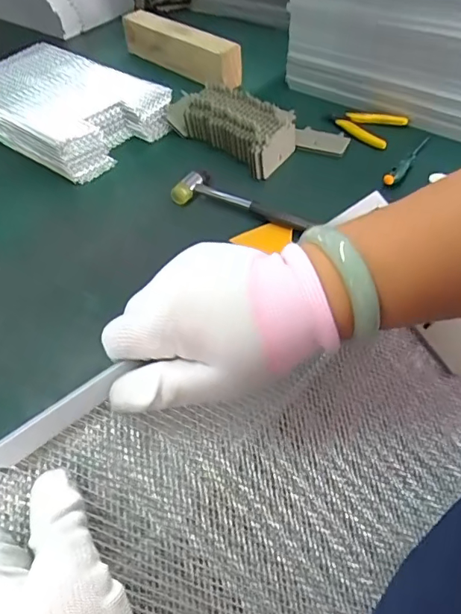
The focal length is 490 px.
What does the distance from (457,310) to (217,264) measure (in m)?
0.139

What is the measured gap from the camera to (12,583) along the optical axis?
193 mm

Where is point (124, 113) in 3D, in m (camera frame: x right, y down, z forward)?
(-0.157, -0.286, 0.723)

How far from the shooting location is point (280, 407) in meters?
0.300

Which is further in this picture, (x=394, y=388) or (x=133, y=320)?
(x=394, y=388)

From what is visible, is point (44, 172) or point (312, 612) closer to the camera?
point (312, 612)

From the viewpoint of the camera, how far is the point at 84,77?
0.781 m

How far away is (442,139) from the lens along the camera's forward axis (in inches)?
26.24

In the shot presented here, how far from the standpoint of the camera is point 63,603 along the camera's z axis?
18.0 cm

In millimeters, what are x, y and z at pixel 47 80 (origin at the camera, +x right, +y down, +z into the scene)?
(-294, -364, 785)

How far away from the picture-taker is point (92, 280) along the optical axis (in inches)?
21.72

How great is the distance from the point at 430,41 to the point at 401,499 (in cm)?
56.7

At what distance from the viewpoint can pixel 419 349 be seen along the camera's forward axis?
0.359m

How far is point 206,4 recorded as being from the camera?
1094mm

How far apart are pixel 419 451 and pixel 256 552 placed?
0.132m

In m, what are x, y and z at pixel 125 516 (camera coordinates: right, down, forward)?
(-0.055, 0.111, 0.259)

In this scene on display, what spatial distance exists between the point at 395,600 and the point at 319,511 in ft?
0.203

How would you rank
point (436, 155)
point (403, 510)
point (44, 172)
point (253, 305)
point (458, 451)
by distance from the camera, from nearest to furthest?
point (253, 305) → point (403, 510) → point (458, 451) → point (436, 155) → point (44, 172)

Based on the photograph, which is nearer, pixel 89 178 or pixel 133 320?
pixel 133 320

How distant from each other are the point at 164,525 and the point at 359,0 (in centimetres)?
67.4

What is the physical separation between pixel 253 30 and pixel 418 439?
1006 millimetres

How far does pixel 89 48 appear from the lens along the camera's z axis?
101.8cm

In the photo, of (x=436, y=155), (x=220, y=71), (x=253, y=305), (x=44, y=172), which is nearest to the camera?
(x=253, y=305)
